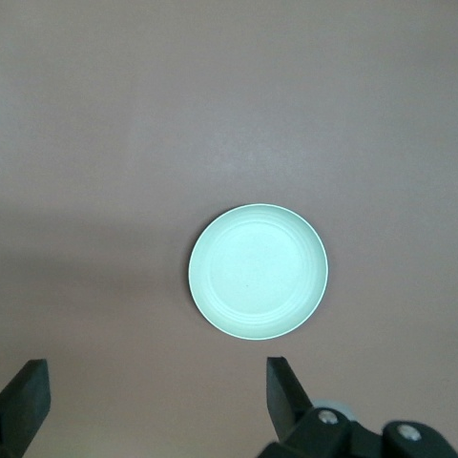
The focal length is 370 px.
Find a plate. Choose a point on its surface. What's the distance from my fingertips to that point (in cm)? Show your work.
Where the fingertips would meet: at (158, 365), depth ≈ 16.4 cm
Plate: at (258, 264), depth ≈ 60.8 cm
Ahead = object depth - fingertip depth = 60.8 - 16.4 = 44.4 cm
Right of the fingertips ≈ 13.5 cm
Down from the fingertips ≈ -0.3 cm
Straight-line distance = √(ahead² + right² + down²) = √(44.4² + 13.5² + (-0.3)²) = 46.4 cm
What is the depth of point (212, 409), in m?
0.643
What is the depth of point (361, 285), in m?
0.614
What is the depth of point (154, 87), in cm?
57.7
